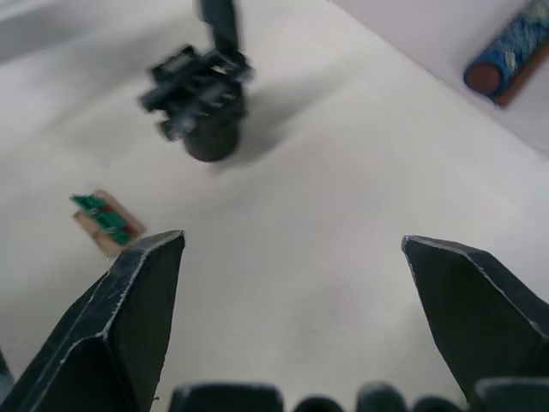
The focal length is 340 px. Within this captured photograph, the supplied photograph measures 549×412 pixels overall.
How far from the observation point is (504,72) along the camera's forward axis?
10.51 inches

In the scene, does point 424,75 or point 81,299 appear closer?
point 81,299

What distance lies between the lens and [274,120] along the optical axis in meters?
0.271

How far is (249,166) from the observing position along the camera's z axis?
254 millimetres

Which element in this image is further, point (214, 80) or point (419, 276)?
point (214, 80)

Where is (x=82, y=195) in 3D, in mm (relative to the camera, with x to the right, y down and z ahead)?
(-142, -6, 243)

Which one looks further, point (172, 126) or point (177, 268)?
point (172, 126)

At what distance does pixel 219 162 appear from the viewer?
255 mm

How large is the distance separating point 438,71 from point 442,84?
0.015 metres

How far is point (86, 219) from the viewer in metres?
0.234

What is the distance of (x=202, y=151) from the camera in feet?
0.802

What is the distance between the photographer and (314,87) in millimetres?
285

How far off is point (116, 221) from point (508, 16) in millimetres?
398

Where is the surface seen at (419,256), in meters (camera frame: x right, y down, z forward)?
(0.041, 0.015, 0.094)

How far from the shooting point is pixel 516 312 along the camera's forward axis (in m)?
0.061

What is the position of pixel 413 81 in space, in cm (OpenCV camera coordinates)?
(12.1, -10.5, 28.8)

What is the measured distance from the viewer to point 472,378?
73 mm

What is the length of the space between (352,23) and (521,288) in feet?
1.037

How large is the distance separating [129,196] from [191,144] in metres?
0.060

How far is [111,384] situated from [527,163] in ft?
0.995

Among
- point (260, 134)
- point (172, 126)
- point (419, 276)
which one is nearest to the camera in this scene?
point (419, 276)

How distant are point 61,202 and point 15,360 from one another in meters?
0.104

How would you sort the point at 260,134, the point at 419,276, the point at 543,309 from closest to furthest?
the point at 543,309, the point at 419,276, the point at 260,134
